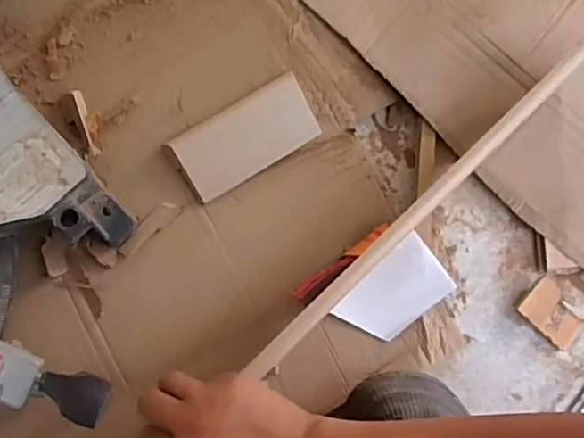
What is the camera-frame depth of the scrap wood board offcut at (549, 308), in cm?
57.7
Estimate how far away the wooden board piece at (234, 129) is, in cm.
54.7
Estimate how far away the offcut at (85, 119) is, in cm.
53.7
